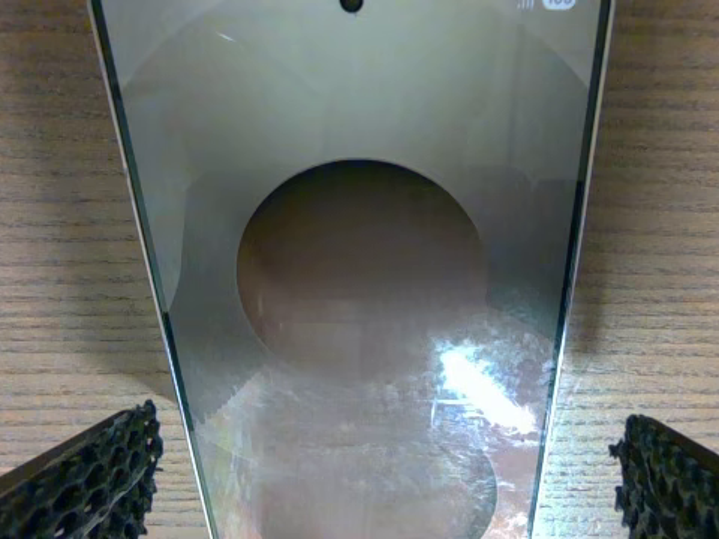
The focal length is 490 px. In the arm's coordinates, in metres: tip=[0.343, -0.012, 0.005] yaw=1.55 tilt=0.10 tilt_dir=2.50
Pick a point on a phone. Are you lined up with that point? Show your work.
Phone: at (364, 300)
Going straight down, the gripper lands at: (391, 397)
Gap right in the image ≈ -0.005 m
Gap up in the image ≈ 0.024 m
Image right, in the arm's axes = (cos(yaw), sin(yaw)) = (cos(1.55), sin(1.55)) = (0.021, 1.000)
Image up, in the arm's axes = (-sin(yaw), cos(yaw)) = (-1.000, 0.021)
Move = gap right × image right + gap up × image up = -0.005 × (0.021, 1.000) + 0.024 × (-1.000, 0.021) = (-0.024, -0.004) m
Goal = tip + move = (0.343, -0.012) + (-0.024, -0.004) = (0.319, -0.016) m
Length of the move = √((-0.024)² + (-0.004)²) = 0.024 m
Lined up (within 0.02 m)? 0.024 ≥ 0.02, so no
